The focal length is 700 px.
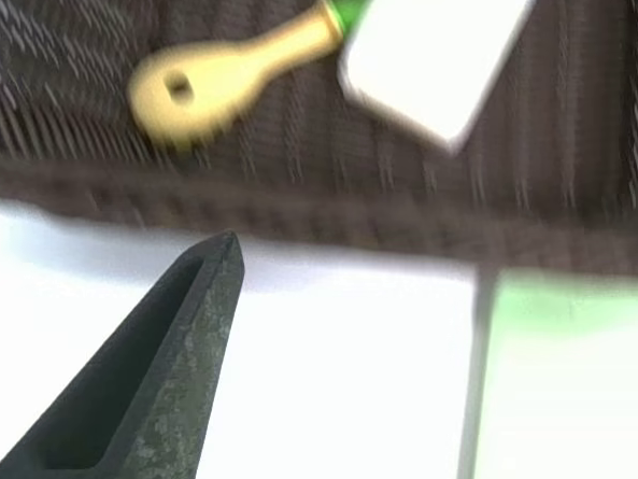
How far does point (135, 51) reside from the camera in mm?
339

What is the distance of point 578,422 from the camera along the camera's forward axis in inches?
11.99

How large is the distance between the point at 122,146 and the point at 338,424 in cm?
15.4

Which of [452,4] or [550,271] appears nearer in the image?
[550,271]

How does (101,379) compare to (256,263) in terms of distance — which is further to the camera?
(256,263)

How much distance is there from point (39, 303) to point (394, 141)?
18.0cm

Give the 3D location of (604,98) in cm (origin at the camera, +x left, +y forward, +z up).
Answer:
(-13.7, 32.0, 6.9)

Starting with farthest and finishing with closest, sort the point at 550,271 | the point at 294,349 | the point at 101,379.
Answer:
the point at 294,349 > the point at 550,271 > the point at 101,379

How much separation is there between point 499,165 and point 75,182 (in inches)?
7.02

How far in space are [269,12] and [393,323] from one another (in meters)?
0.159

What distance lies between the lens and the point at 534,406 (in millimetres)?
308

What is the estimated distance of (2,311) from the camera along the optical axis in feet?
1.135

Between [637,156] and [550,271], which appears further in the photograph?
[637,156]

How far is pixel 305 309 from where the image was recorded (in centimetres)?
33.2

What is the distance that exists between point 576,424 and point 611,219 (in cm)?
9.7

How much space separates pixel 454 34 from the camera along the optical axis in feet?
0.987

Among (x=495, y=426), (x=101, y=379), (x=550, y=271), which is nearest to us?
(x=101, y=379)

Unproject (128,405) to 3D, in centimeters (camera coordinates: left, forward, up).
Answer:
(2.3, 8.9, -2.0)

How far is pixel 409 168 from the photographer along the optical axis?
322 mm

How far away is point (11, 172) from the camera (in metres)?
0.248

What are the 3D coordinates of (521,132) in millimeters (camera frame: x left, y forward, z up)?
(-96, 320, 51)

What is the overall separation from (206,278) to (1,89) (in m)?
0.191

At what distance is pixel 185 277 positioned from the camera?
111 mm
